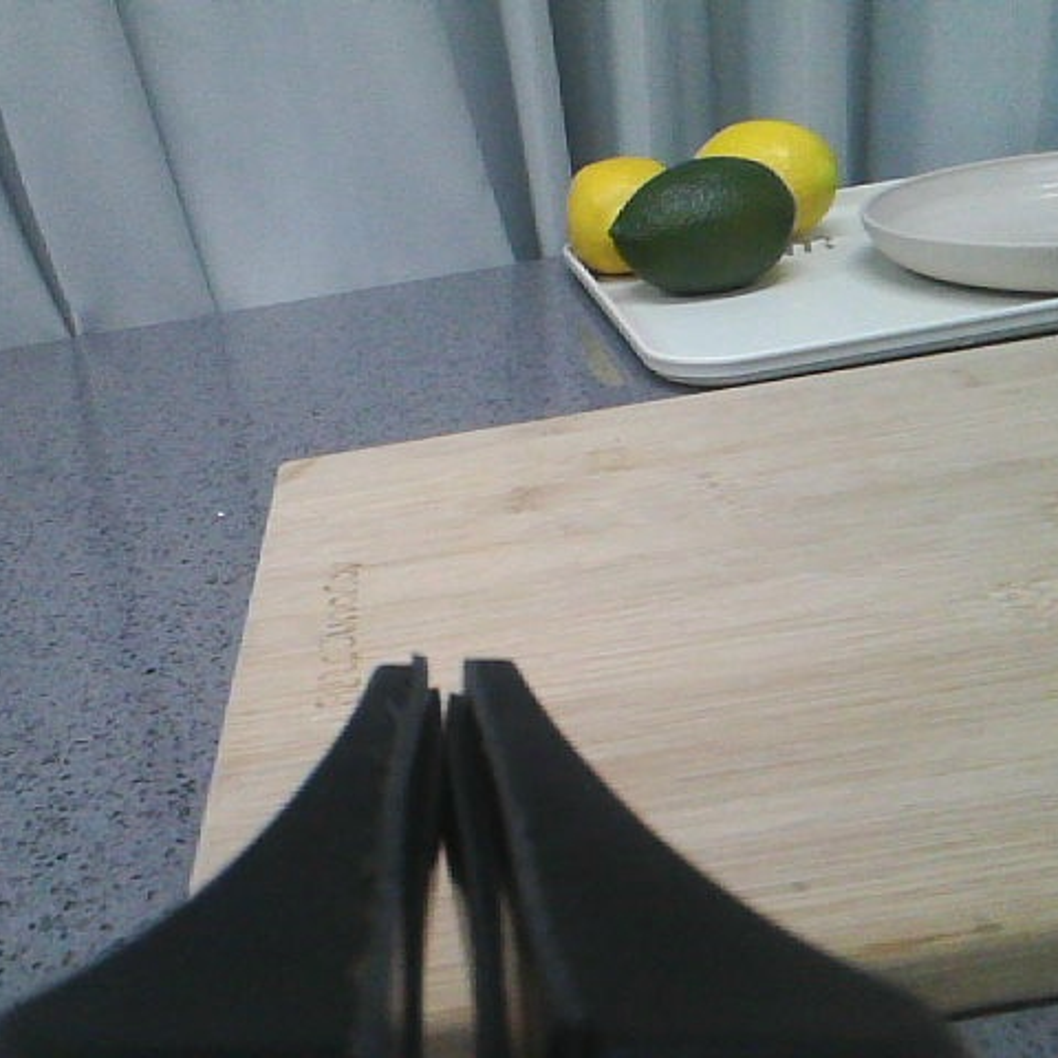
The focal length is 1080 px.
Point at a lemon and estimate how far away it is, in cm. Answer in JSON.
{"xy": [790, 148], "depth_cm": 57.5}
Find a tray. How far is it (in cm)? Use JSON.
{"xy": [834, 307], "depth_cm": 48.8}
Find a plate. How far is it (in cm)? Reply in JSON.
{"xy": [986, 221], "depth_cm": 57.8}
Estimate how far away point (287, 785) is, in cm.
21.7
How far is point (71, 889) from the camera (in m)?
0.225
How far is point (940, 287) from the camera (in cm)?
49.3
